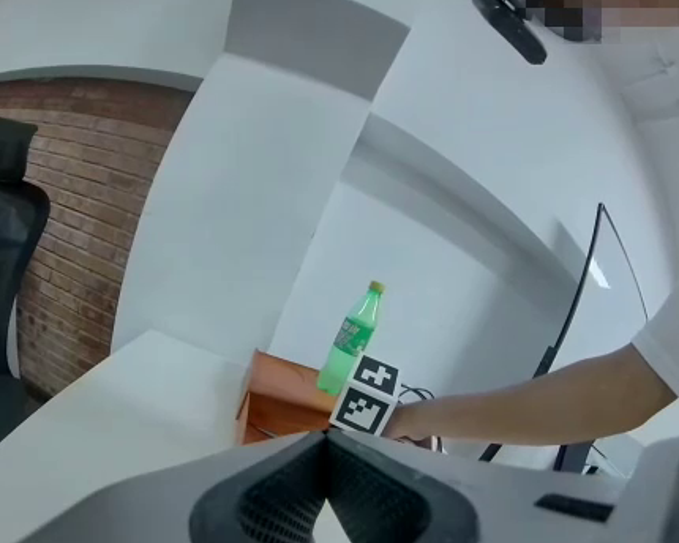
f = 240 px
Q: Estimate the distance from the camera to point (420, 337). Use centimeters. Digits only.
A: 83.6
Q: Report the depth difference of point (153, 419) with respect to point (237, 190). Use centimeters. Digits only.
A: -26.8
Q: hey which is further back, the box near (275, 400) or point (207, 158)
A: point (207, 158)
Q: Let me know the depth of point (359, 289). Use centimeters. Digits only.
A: 77.3
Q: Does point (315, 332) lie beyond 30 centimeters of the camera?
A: Yes.
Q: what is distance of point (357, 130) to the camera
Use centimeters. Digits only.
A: 55.6
